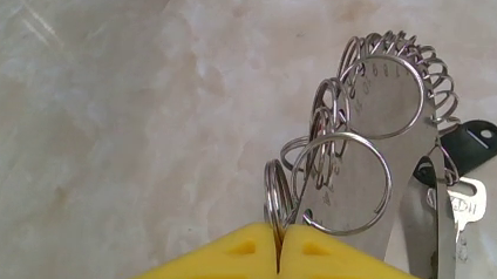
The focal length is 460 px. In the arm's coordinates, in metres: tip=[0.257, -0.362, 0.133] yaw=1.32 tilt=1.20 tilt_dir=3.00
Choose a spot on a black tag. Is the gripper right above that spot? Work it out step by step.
Black tag: pixel (472, 142)
Going straight down, the gripper lands: below the picture
Offset right in the picture ≈ 0.062 m
Offset up in the picture ≈ 0.083 m
Picture right, in the arm's axes = (cos(yaw), sin(yaw)) = (cos(1.32), sin(1.32)) = (0.248, 0.969)
Picture up, in the arm's axes = (-sin(yaw), cos(yaw)) = (-0.969, 0.248)
Move = offset right * picture right + offset up * picture up = 0.062 * (0.248, 0.969) + 0.083 * (-0.969, 0.248) = (-0.065, 0.081) m
New position = tip + move = (0.257, -0.362) + (-0.065, 0.081) = (0.192, -0.281) m
Distance to move = sqrt((-0.065)^2 + 0.081^2) = 0.104 m
Lined up (within 0.02 m)? 0.104 >= 0.02, so no
